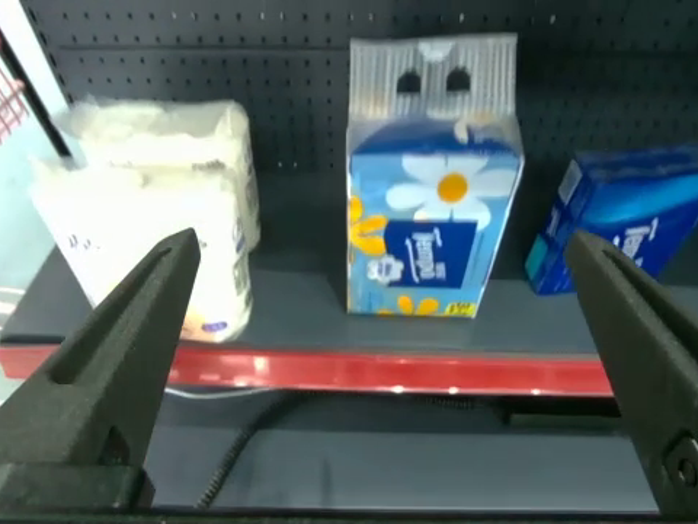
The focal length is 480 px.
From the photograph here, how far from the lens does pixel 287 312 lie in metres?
0.508

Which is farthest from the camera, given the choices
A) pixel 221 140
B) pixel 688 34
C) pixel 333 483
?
pixel 333 483

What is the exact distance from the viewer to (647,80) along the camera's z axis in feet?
1.857

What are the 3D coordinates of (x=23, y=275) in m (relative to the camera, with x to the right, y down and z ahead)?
(-0.790, 0.034, 1.159)

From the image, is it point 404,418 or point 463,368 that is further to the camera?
point 404,418

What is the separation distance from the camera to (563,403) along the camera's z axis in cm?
85.0

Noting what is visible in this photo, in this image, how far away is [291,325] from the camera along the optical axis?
1.631 ft

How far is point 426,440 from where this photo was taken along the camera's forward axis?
83.0 cm

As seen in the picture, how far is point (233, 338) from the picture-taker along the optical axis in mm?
483

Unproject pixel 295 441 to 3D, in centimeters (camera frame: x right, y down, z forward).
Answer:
(-9.0, 30.9, 82.5)

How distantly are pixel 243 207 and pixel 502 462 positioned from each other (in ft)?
2.033

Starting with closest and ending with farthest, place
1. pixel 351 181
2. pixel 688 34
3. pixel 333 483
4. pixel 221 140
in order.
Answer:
pixel 351 181 < pixel 221 140 < pixel 688 34 < pixel 333 483

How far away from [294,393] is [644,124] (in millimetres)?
688

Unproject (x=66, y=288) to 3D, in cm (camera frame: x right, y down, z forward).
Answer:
(-31.4, 3.0, 53.1)

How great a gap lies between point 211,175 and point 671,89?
542 millimetres

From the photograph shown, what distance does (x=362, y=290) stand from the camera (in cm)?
47.1

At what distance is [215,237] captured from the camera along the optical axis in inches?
15.60

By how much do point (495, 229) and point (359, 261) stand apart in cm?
12.1

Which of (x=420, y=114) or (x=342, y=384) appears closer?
(x=420, y=114)

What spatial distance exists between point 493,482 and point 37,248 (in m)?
1.183

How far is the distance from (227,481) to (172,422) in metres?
0.148

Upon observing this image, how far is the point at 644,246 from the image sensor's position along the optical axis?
0.494 m
